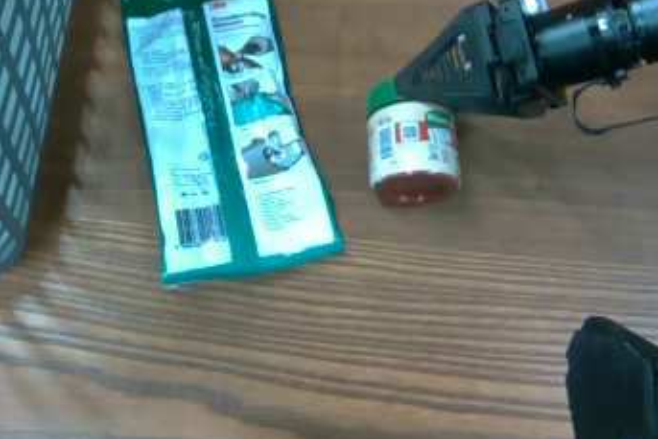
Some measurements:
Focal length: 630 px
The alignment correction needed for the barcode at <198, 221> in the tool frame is 35 millimetres left and 193 millimetres down.
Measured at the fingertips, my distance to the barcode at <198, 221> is 380 millimetres.
